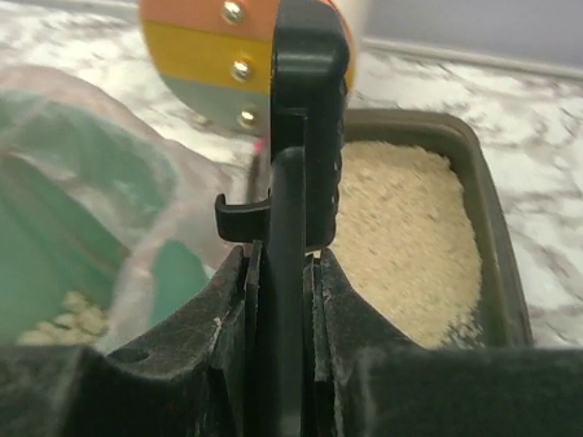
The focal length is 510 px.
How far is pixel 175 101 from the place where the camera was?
0.68 meters

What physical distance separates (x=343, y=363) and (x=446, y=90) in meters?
0.67

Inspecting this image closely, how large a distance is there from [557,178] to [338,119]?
0.53m

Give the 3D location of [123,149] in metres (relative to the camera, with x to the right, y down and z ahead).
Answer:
(-0.110, -0.045, 0.337)

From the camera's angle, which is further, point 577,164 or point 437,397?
point 577,164

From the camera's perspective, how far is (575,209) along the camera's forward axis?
0.58 meters

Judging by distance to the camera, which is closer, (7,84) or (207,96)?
(7,84)

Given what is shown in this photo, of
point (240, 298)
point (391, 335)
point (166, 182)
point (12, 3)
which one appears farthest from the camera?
point (12, 3)

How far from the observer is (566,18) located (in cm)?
63.6

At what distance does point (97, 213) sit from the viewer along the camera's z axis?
395 millimetres

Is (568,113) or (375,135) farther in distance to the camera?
(568,113)

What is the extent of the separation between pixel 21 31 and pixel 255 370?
0.82m

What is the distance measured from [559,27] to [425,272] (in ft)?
1.30

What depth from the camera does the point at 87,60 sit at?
72.4 cm

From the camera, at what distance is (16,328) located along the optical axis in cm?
47.6

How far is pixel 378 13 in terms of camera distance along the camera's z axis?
69.8cm

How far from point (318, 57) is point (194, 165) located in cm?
16.3

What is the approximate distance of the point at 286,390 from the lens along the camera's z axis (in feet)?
0.33

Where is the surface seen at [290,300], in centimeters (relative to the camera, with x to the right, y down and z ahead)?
(0.0, 1.9, 11.8)

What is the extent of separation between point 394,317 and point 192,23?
0.35m

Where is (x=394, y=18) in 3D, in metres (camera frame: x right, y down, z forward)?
(0.146, -0.282, 0.700)

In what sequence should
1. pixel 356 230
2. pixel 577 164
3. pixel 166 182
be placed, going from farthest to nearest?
pixel 577 164, pixel 356 230, pixel 166 182

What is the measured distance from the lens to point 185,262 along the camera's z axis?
11.57 inches
